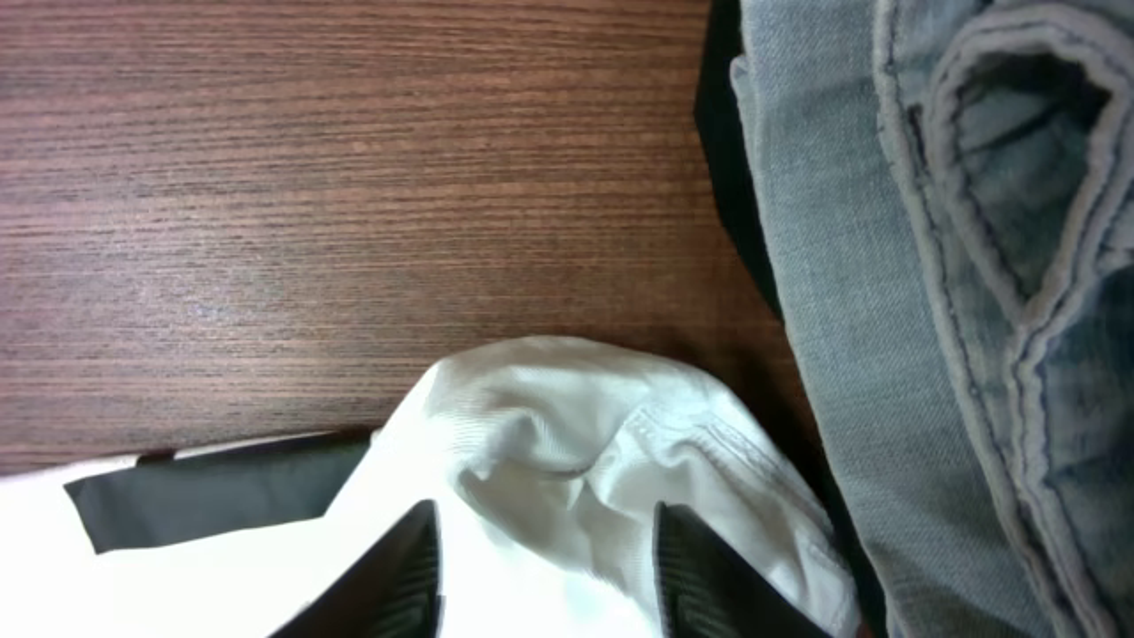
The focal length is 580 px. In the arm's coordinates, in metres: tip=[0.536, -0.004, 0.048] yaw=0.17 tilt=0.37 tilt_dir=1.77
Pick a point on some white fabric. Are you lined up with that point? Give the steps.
White fabric: at (553, 431)
Going straight down, the gripper lands at: (563, 467)
Error right in the image ≈ -0.003 m
Error up in the image ≈ 0.009 m
Image right, in the arm's axes = (cos(yaw), sin(yaw)) = (cos(0.17), sin(0.17)) = (0.986, 0.169)
Image up, in the arm's axes = (-sin(yaw), cos(yaw)) = (-0.169, 0.986)
Move = error right × image right + error up × image up = -0.003 × (0.986, 0.169) + 0.009 × (-0.169, 0.986) = (-0.004, 0.008) m
New position = tip + move = (0.536, -0.004) + (-0.004, 0.008) = (0.532, 0.004) m
Length of the move = √((-0.004)² + 0.008²) = 0.009 m
Lined up (within 0.02 m)? 0.009 < 0.02, so yes
